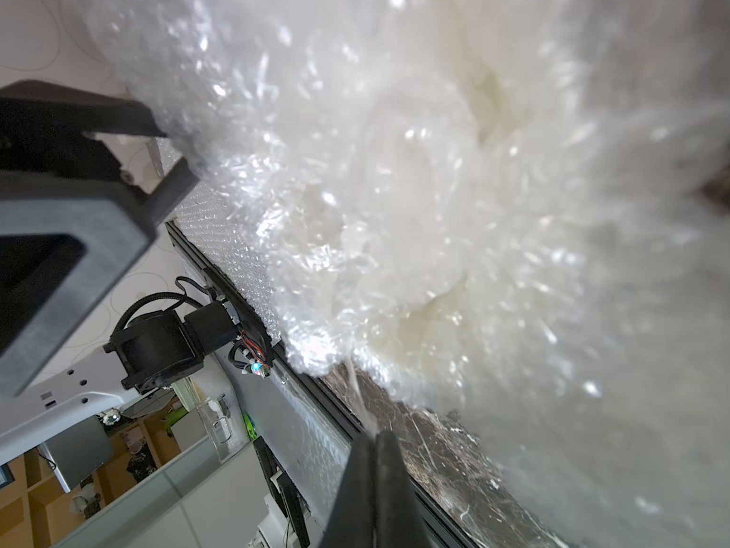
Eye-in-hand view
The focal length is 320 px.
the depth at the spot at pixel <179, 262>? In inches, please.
~27.9 inches
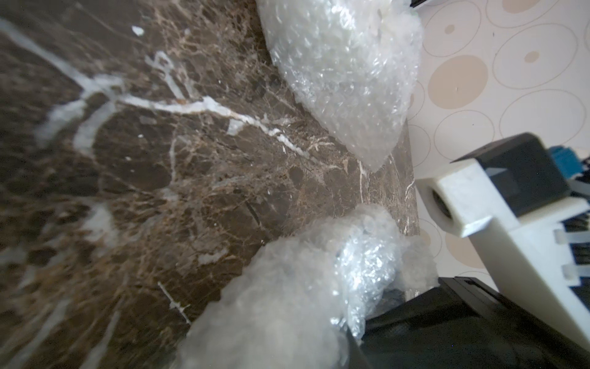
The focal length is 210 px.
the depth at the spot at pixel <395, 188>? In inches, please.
~13.9 inches
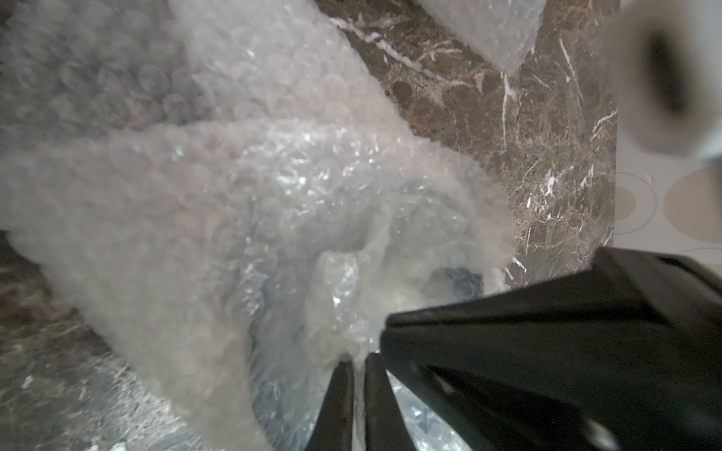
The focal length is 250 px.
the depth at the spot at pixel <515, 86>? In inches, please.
~9.2 inches
